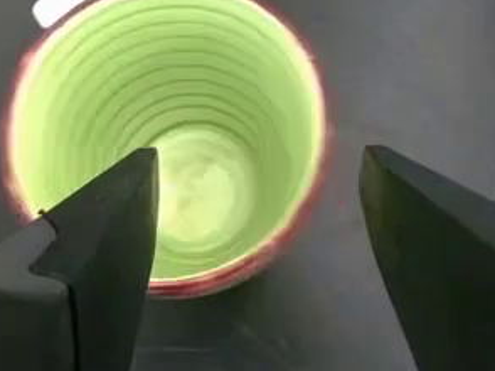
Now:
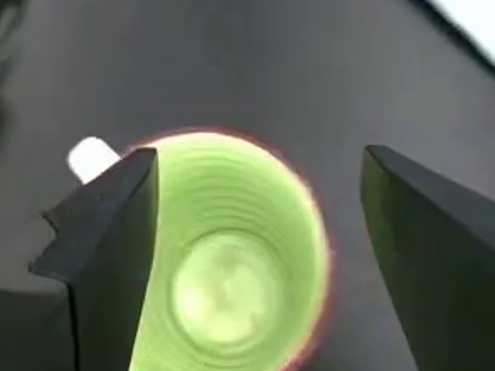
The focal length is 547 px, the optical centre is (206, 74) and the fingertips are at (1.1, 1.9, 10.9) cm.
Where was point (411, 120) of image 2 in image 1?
[420, 37]
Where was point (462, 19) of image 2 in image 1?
out of view
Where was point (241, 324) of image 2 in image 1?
[208, 225]
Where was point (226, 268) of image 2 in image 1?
[199, 166]
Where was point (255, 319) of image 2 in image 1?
[222, 220]
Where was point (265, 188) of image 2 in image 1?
[255, 70]
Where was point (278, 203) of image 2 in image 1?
[270, 89]
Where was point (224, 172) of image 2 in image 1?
[209, 46]
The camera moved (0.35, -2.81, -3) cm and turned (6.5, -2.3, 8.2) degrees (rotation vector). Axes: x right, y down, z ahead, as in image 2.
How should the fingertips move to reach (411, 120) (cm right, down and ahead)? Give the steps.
Match in image 1: (420, 37)
Lens distortion: small
Corrected for the turn = (420, 37) rotated by (-6.5, 2.3, -8.2) degrees = (442, 67)
Parallax in y = 67 - 120 = -53 px
Pixels from centre = 67 - 74 = -7 px
Depth = (focal length * move down - pixels from centre * move ahead) / parallax = (547 * (-2.81) - (-7) * (-3)) / (-53) = (-1537.07 - 21) / (-53) = -1558.07 / (-53) = 29.4 cm
Right of the camera = (x - centre x) * depth / focal length = (411 - 206) * 29.4 / 547 = 11.0 cm
Down from the camera = (y - centre y) * depth / focal length = (120 - 74) * 29.4 / 547 = 2.5 cm
From the fingertips = (right, down, depth) - fingertips = (11.0, 2.5, 29.4) - (1.1, 1.9, 10.9) = (9.9, 0.6, 18.5) cm
Between the fingers? no
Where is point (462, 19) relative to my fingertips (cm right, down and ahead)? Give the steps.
Match in image 1: out of view, so can't triangulate
Depth ≈ 30.1 cm
Right of the camera = (x - centre x) * depth / focal length = (462 - 206) * 30.1 / 547 = 14.1 cm
Down from the camera = (y - centre y) * depth / focal length = (19 - 74) * 30.1 / 547 = -3.0 cm
From the fingertips = (right, down, depth) - fingertips = (14.1, -3.0, 30.1) - (1.1, 1.9, 10.9) = (13.0, -4.9, 19.2) cm
Between the fingers? no
